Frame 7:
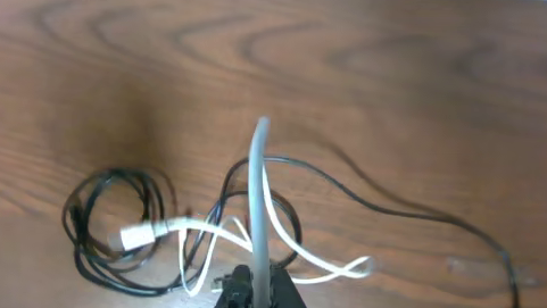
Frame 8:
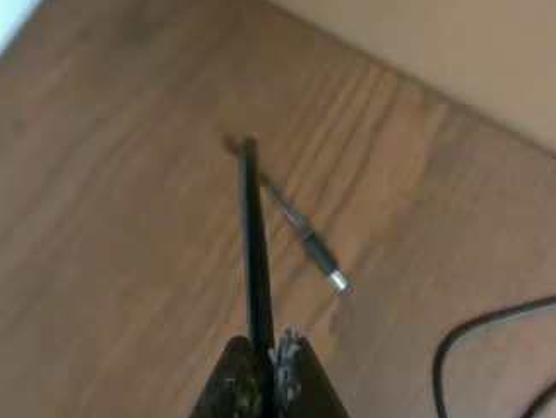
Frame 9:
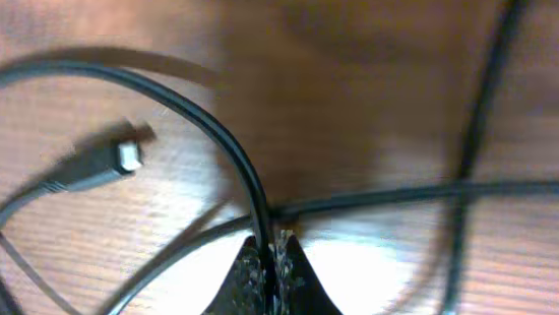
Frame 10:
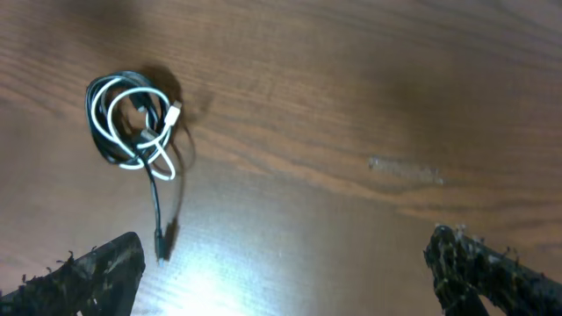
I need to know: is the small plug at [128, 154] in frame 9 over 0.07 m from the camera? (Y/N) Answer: Y.
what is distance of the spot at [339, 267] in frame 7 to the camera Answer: 0.391 m, roughly.
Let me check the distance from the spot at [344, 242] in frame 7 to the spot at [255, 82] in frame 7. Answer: My estimate is 0.207 m.
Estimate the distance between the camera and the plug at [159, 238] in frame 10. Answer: Roughly 0.313 m from the viewpoint.
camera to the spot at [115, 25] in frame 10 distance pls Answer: It's 0.357 m away.
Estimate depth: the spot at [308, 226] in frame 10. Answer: About 0.314 m from the camera.
